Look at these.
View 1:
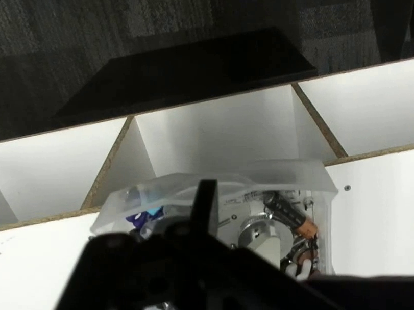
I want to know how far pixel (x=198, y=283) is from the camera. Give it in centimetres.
The camera is separated from pixel (x=198, y=283) by 10.1 centimeters.
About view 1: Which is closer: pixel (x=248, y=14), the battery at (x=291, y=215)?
Between pixel (x=248, y=14) and the battery at (x=291, y=215), the one that comes first in depth is the battery at (x=291, y=215).
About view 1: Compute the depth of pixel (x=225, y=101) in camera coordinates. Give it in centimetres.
From the lens, pixel (x=225, y=101) is about 68.4 centimeters away.
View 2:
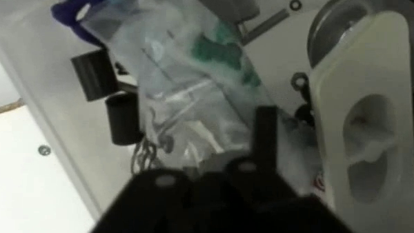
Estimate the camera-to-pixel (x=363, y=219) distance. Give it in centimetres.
From where the picture was taken, pixel (x=363, y=219) is about 17.6 centimeters away.
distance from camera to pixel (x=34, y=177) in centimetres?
The estimated depth of pixel (x=34, y=177) from the camera is 35.4 centimeters.
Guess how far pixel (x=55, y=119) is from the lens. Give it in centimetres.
From the viewpoint of this photo, pixel (x=55, y=119) is 16.3 centimeters away.
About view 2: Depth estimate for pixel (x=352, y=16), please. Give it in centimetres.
Relative to the camera, pixel (x=352, y=16) sits at a depth of 17.1 centimeters.
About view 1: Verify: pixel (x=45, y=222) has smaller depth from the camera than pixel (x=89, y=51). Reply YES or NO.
YES.
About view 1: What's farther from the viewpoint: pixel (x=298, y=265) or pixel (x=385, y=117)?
Of pixel (x=298, y=265) and pixel (x=385, y=117), the one farther from the camera is pixel (x=385, y=117).
